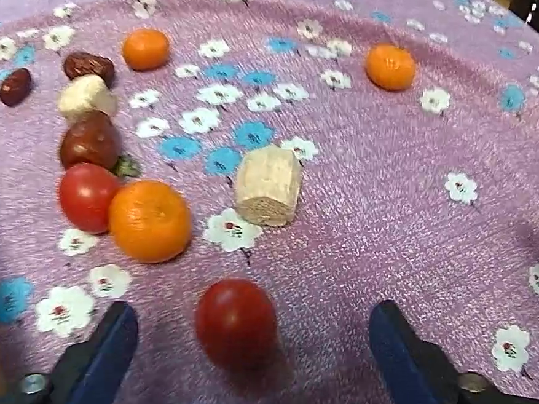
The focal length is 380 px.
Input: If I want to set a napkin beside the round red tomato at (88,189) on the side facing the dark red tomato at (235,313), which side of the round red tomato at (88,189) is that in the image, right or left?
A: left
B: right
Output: B
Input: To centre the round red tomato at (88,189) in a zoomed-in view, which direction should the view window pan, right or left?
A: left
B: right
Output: A
